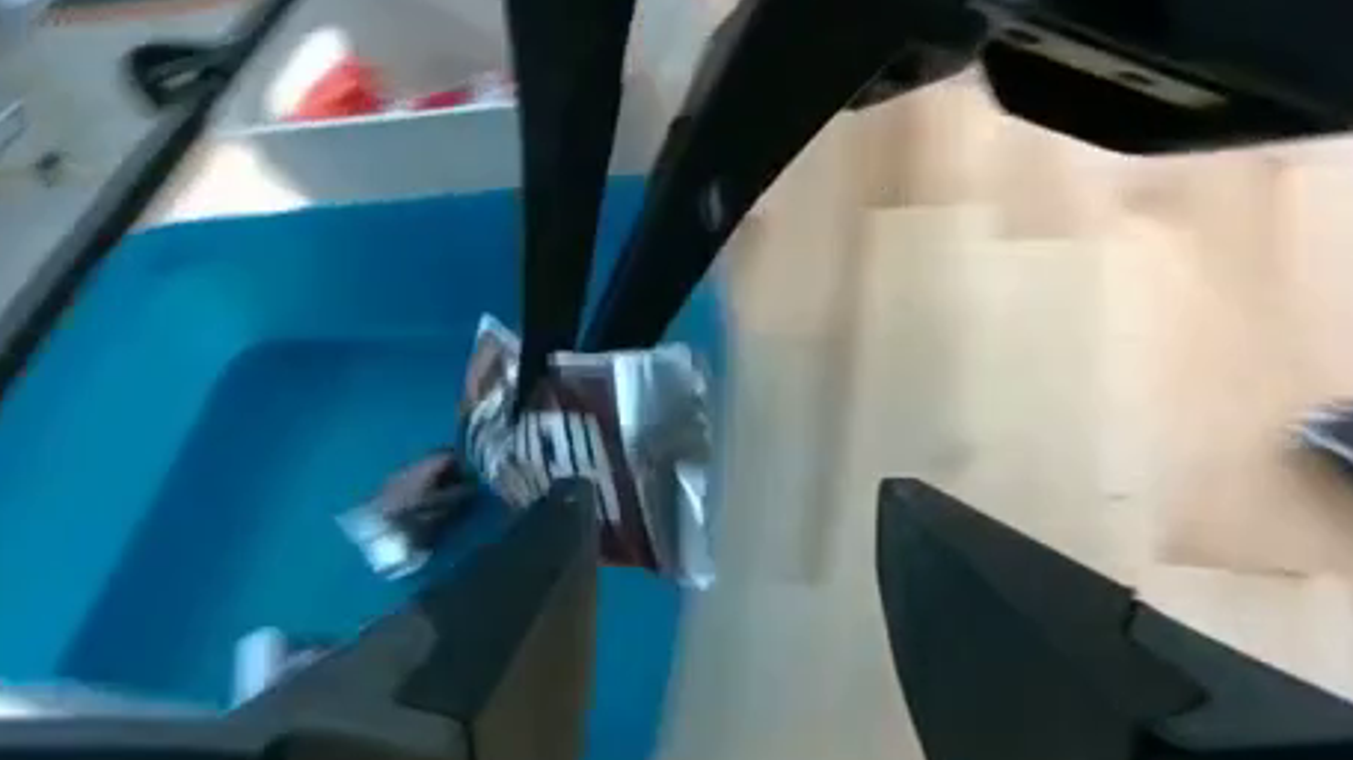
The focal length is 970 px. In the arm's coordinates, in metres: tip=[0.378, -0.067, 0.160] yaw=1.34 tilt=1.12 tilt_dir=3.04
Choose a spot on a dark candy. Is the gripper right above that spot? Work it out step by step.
Dark candy: pixel (597, 443)
Going straight down, the gripper lands: below the picture
Error right in the picture ≈ -0.020 m
Error up in the picture ≈ 0.020 m
Picture right, in the arm's axes = (cos(yaw), sin(yaw)) = (cos(1.34), sin(1.34)) = (0.229, 0.973)
Picture up, in the arm's axes = (-sin(yaw), cos(yaw)) = (-0.973, 0.229)
Move = error right * picture right + error up * picture up = -0.020 * (0.229, 0.973) + 0.020 * (-0.973, 0.229) = (-0.024, -0.015) m
Goal = tip + move = (0.378, -0.067) + (-0.024, -0.015) = (0.354, -0.082) m
Length of the move = sqrt((-0.024)^2 + (-0.015)^2) = 0.028 m
Lined up (within 0.02 m)? 0.028 >= 0.02, so no
